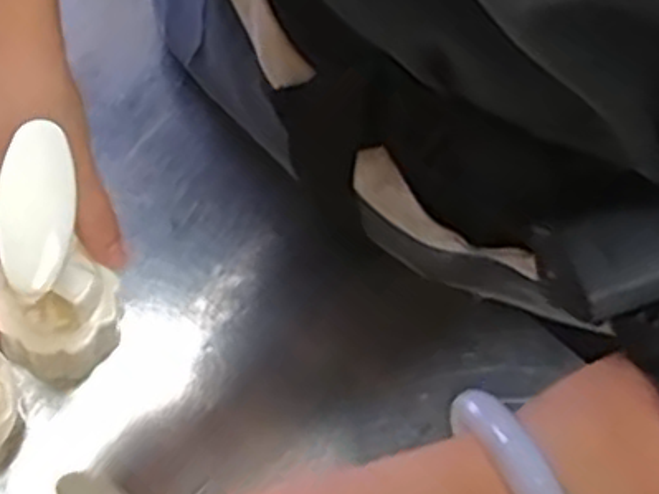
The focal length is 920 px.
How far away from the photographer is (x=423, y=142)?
371 mm

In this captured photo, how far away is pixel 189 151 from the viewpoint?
0.501 metres

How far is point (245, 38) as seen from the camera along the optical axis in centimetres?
41.4

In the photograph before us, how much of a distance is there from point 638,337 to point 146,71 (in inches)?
12.21

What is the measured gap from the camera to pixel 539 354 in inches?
19.82

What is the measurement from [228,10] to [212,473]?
0.716 feet

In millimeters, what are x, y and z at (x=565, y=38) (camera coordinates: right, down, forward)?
(59, -56, 277)

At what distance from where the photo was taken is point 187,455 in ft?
1.483

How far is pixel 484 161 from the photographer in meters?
0.359

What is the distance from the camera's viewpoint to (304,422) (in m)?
0.472

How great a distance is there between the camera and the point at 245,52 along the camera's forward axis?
418 mm

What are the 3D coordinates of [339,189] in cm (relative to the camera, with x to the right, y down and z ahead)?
(0.1, -3.1, 53.2)

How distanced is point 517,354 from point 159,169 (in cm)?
20.5

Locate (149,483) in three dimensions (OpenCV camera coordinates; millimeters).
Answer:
(-88, 116, 442)

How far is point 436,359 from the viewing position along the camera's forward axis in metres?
0.494
